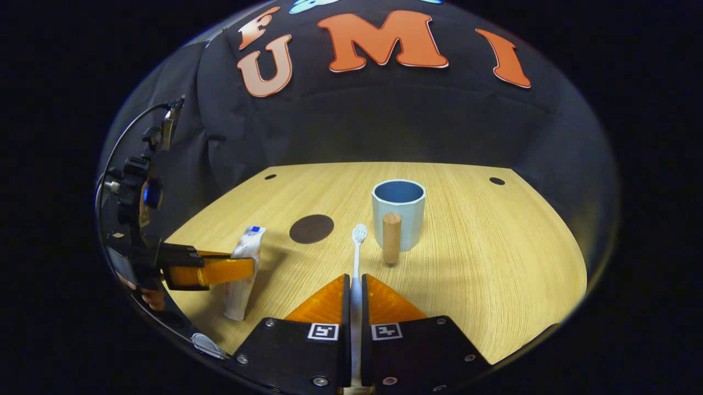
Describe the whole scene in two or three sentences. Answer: A gripper with orange fingers holds a toothbrush over a table, where a pale blue cup with a wooden-looking handle stands. To the left, a white tube with a blue end can be seen beside another orange finger in a mirror-like side view. Behind the table is a dark cloth backdrop with large orange and reddish letters on it.
How far off is the cup @ x=401, y=209 from the surface at x=218, y=127? Answer: 78.3cm.
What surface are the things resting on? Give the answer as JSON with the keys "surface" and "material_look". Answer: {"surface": "table", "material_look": "light wood grain"}
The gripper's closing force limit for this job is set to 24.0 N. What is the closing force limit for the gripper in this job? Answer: The closing force limit is 24.0 N.
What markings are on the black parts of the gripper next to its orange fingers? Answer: Each black part has a small square black-and-white marker on it.
From this vantage point, how far off is the cup @ x=401, y=209? Answer: 21.1cm.
